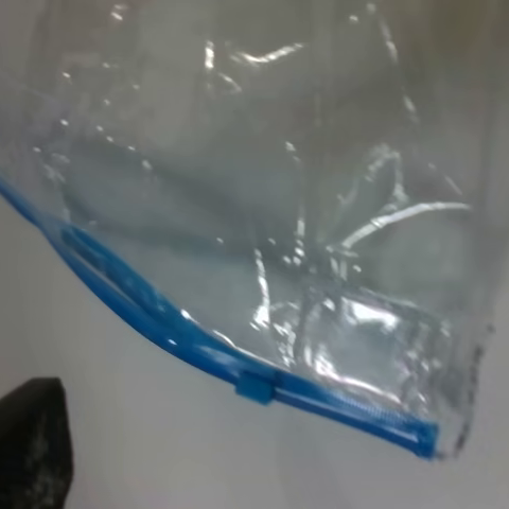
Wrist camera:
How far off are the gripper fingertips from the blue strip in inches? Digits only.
3.7
